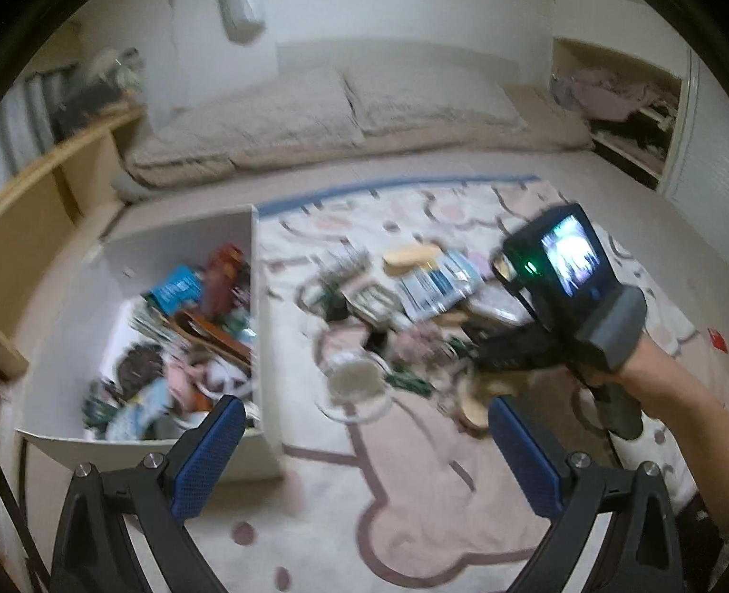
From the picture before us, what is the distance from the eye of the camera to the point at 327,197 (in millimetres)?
552

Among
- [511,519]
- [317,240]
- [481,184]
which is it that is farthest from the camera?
[481,184]

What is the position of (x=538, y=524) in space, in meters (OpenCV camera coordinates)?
(0.155, 0.197, 0.164)

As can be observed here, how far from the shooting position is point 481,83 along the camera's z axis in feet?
2.828

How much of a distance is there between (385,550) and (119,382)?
301mm

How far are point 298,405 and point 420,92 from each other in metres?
0.983

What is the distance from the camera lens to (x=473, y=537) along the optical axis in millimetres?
167

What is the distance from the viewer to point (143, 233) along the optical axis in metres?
0.320

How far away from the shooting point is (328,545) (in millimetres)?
170

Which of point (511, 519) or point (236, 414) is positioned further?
point (511, 519)

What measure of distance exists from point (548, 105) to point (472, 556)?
5.275ft

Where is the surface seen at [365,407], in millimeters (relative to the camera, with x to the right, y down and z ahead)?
(1, 107, 269)

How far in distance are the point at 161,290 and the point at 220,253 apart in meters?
0.100

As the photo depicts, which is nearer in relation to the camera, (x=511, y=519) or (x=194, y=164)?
(x=511, y=519)

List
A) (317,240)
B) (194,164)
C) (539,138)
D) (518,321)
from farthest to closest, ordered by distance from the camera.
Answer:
(539,138) > (194,164) > (317,240) > (518,321)

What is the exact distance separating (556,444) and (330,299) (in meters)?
0.307

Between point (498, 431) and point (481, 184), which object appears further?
point (481, 184)

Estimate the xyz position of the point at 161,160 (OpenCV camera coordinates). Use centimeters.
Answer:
(-57.6, -40.0, 62.4)

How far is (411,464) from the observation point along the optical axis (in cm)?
22.5

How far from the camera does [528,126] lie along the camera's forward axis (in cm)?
87.6

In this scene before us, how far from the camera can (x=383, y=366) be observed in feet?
0.967

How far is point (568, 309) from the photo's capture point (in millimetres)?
160

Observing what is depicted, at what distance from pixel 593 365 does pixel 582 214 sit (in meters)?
0.118
